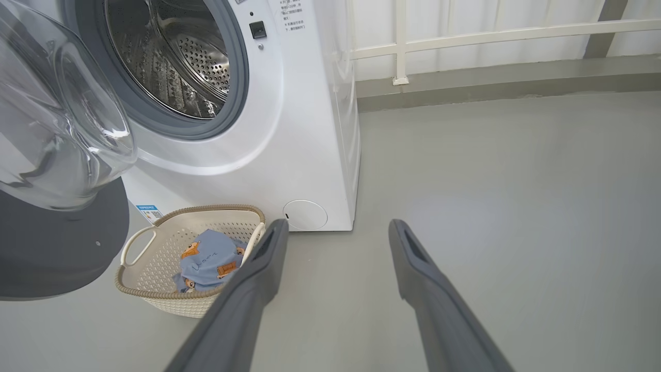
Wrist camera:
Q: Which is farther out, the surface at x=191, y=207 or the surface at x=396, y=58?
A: That's the surface at x=396, y=58.
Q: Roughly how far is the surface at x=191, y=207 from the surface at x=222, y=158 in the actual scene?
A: The distance is about 7.4 in.
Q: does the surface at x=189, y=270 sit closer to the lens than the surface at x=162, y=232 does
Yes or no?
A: Yes
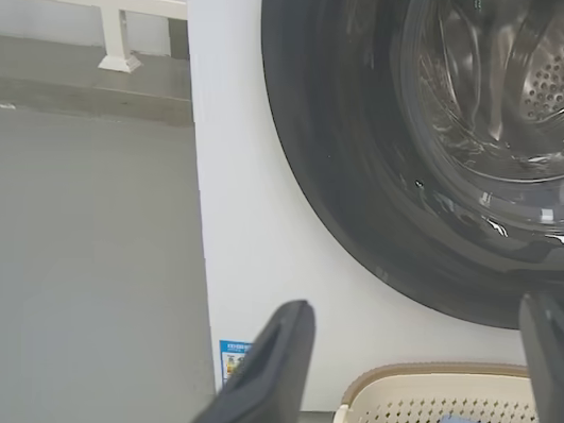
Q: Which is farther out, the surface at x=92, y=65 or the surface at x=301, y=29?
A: That's the surface at x=92, y=65.
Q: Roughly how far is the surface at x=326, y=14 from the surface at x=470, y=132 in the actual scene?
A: The distance is about 7.2 in.
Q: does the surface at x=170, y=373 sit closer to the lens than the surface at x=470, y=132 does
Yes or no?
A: No
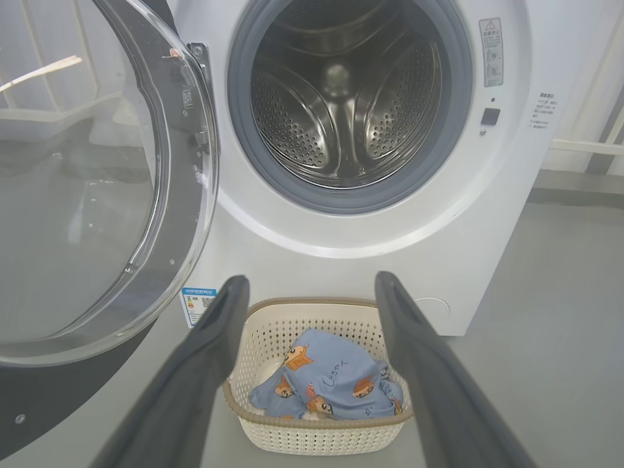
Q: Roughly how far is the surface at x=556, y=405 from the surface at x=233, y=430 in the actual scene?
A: The distance is about 22.3 in.
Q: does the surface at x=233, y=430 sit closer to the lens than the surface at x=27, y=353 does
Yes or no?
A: No
